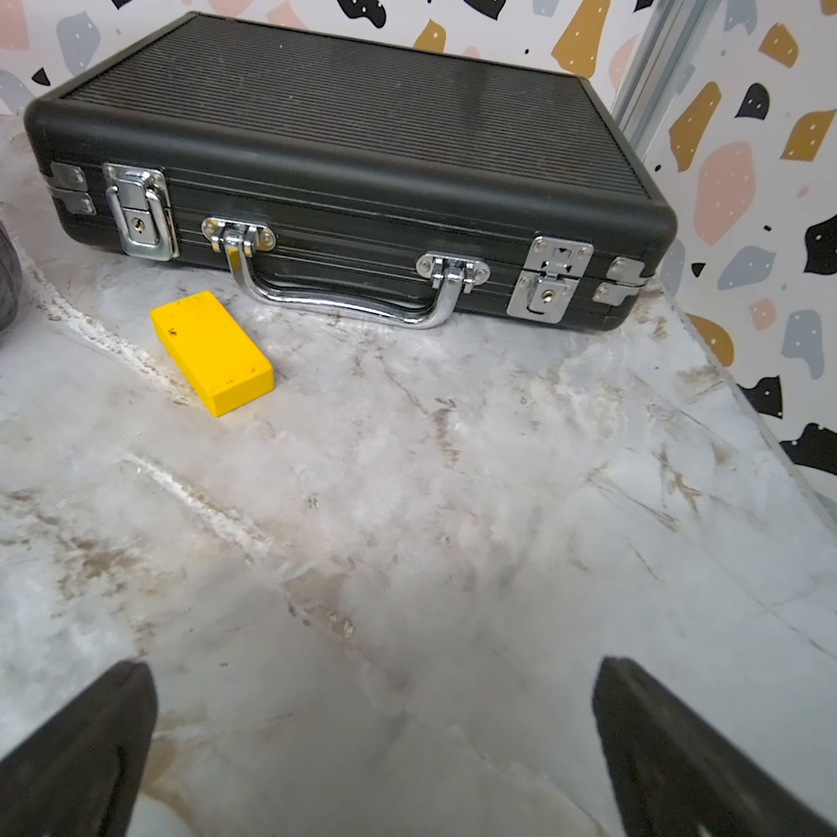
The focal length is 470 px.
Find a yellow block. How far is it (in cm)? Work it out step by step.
Pixel: (227, 367)
Edges: (182, 371), (241, 330)
Apparent size = sqrt((241 - 182)**2 + (371 - 330)**2) = 72 px
Actual size ~ 3.1 cm
Distance = focal length * actual size / apparent size = 470 * 3.1 / 72 = 20.2 cm
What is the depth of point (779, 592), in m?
0.185
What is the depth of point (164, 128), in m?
0.206
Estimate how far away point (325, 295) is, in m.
0.242
